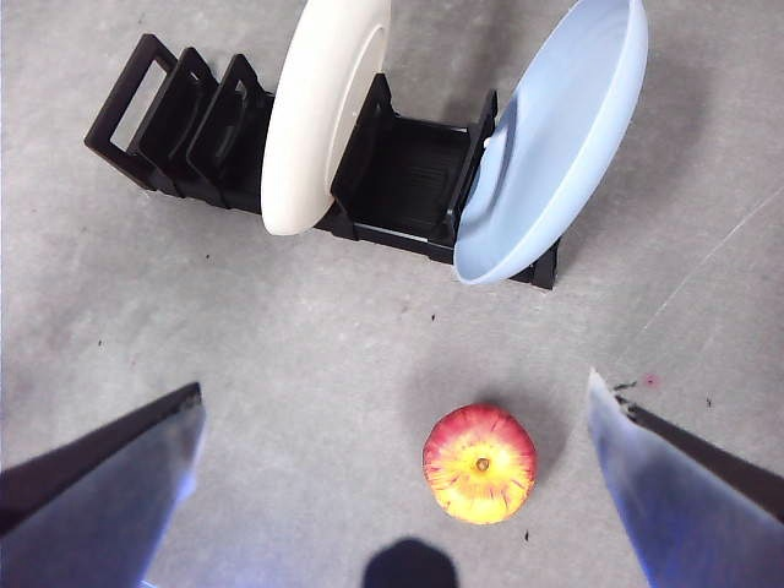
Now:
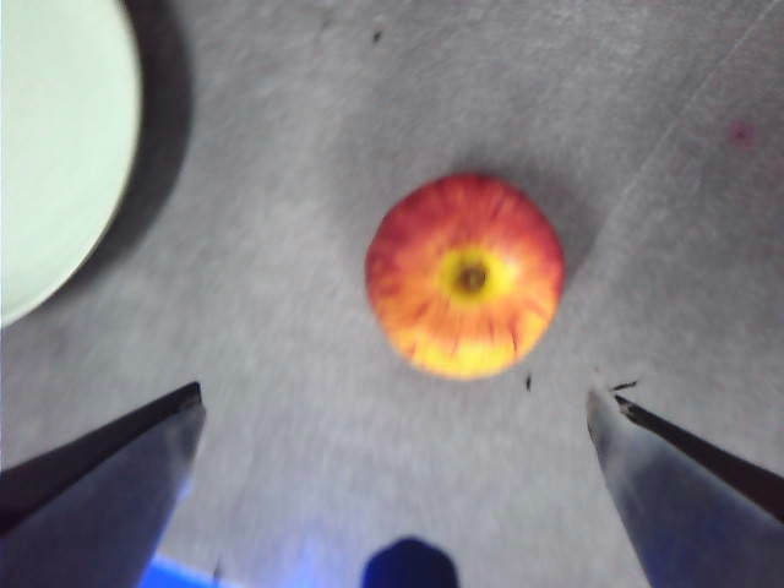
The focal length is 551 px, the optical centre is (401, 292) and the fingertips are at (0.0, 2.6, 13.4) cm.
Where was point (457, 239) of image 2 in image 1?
[473, 441]
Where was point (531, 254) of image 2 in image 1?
[514, 451]
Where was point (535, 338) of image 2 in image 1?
[519, 502]
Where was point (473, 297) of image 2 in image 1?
[481, 475]
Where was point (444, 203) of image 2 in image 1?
[465, 421]
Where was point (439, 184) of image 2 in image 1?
[463, 409]
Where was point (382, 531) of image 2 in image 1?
out of view
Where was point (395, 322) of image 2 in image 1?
[438, 487]
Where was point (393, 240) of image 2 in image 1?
[438, 440]
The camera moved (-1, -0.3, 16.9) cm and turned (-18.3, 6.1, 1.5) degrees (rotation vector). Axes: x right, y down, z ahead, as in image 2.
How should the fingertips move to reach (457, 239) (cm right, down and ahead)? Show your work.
Match in image 1: (473, 441)
Lens distortion: small
With the camera's turn undone = (473, 441) rotated by (18.3, -6.1, -1.5) degrees = (414, 260)
Disparity in x = 414 − 457 = -43 px
Pixels from centre = 414 − 401 = 13 px
Depth = (focal length × move right − pixels from centre × move ahead) / disparity = (551 × (-1) − 13 × 16.9) / (-43) = (-551 − 219.7) / (-43) = -770.7 / (-43) = 17.9 cm
Right of the camera = (x − centre x) × depth / focal length = (457 − 401) × 17.9 / 551 = 1.8 cm
Down from the camera = (y − centre y) × depth / focal length = (239 − 292) × 17.9 / 551 = -1.7 cm
From the fingertips = (right, down, depth) − fingertips = (1.8, -1.7, 17.9) − (0.0, 2.6, 13.4) = (1.8, -4.3, 4.5) cm
Between the fingers? no
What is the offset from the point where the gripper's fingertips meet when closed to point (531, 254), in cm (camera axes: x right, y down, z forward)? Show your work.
Match in image 1: (514, 451)
Lens distortion: small
With the camera's turn undone = (514, 451) rotated by (18.3, -6.1, -1.5) degrees = (452, 268)
Disparity in x = 452 − 531 = -79 px
Pixels from centre = 452 − 401 = 51 px
Depth = (focal length × move right − pixels from centre × move ahead) / disparity = (551 × (-1) − 51 × 16.9) / (-79) = (-551 − 861.9) / (-79) = -1412.9 / (-79) = 17.9 cm
Right of the camera = (x − centre x) × depth / focal length = (531 − 401) × 17.9 / 551 = 4.2 cm
Down from the camera = (y − centre y) × depth / focal length = (254 − 292) × 17.9 / 551 = -1.2 cm
From the fingertips = (right, down, depth) − fingertips = (4.2, -1.2, 17.9) − (0.0, 2.6, 13.4) = (4.2, -3.8, 4.5) cm
Between the fingers? no
